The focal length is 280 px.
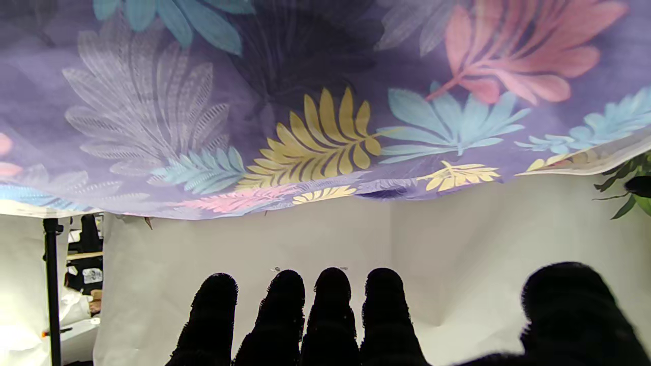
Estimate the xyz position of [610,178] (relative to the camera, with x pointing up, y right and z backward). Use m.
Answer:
(0.018, 0.760, -0.714)

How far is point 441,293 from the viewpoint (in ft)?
1.93

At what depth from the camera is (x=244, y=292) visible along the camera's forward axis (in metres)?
0.60

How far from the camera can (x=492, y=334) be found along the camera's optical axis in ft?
2.00

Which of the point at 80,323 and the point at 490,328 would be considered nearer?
the point at 490,328

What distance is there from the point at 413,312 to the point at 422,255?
120 millimetres

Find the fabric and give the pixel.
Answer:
(315, 102)

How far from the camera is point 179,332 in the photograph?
1.943 feet

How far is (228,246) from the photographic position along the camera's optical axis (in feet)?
2.09

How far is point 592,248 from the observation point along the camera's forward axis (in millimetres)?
686

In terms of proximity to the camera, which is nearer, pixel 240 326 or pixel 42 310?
pixel 240 326

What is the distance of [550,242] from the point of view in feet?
2.14

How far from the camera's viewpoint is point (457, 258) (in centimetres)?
61.3

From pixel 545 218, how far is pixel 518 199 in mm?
85

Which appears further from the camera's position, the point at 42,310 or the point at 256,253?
the point at 42,310

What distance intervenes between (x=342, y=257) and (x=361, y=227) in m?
0.08

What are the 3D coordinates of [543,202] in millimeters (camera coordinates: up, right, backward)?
(-41, 536, -658)

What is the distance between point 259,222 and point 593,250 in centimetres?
83.1
